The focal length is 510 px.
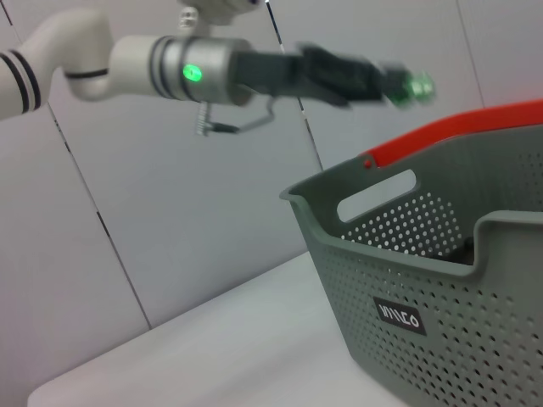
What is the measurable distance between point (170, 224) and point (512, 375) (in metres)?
0.639

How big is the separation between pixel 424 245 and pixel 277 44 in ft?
1.499

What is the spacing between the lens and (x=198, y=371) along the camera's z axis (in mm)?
648

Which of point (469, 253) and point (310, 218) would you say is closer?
point (310, 218)

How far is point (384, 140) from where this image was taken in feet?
2.528

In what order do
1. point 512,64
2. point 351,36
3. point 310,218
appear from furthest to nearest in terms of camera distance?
1. point 351,36
2. point 512,64
3. point 310,218

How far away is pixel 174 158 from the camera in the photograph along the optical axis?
852 mm

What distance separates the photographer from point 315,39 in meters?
0.831

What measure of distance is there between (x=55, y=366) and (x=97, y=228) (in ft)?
0.749

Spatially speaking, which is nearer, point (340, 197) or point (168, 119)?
point (340, 197)

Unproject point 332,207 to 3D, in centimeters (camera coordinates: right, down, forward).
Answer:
(6.0, 0.3, 56.0)

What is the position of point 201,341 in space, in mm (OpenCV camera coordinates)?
(-107, 194, 732)

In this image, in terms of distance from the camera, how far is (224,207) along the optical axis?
34.89 inches

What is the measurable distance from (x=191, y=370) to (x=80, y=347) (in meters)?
0.269

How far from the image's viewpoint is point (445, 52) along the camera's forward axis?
24.56 inches

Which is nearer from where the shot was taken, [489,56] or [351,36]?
[489,56]

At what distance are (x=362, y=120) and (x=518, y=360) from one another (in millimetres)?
553

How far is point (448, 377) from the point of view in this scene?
36.7 cm

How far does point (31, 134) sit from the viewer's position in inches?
30.83

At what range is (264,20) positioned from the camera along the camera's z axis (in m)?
0.874

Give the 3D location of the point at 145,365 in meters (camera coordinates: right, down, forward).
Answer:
(-0.184, 0.226, 0.724)

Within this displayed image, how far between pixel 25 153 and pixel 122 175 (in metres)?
0.142

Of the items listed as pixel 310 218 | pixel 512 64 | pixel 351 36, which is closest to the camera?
pixel 310 218
